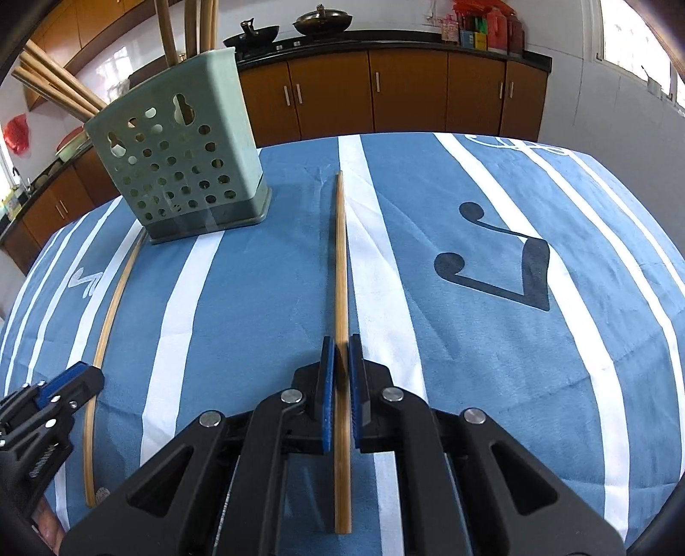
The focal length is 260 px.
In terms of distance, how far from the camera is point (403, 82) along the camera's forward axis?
102.2 cm

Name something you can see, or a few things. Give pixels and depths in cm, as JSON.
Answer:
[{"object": "green perforated holder", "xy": [183, 162], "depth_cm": 15.8}, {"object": "tablecloth", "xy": [492, 342], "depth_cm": 12.3}]

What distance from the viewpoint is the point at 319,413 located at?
0.242ft

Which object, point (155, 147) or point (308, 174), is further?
point (308, 174)

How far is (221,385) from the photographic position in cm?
12.3

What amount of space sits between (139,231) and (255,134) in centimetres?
115.9

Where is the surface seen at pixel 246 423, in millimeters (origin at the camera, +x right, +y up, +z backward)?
(-30, -46, -71)

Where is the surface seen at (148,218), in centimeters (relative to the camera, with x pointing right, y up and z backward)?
(-17.9, 5.5, -19.3)

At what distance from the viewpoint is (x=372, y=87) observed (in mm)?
1040

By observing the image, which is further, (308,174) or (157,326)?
(308,174)

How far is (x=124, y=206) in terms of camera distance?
0.292 m

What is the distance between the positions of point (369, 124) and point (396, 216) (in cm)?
125.2

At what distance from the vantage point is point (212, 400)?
117 mm

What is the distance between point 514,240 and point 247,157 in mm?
214

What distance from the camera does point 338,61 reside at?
920mm

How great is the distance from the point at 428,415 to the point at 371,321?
0.076 metres

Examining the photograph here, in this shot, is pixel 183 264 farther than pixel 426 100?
No

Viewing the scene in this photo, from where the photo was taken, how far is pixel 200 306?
15.8 centimetres
